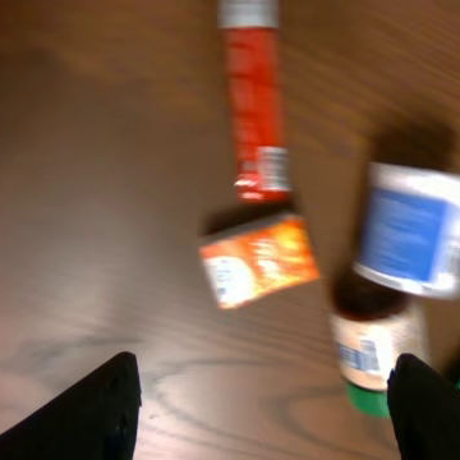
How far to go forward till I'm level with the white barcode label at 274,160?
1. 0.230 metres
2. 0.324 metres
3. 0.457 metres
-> 1. 0.230 metres
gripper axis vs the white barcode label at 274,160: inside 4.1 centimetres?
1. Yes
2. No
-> 1. Yes
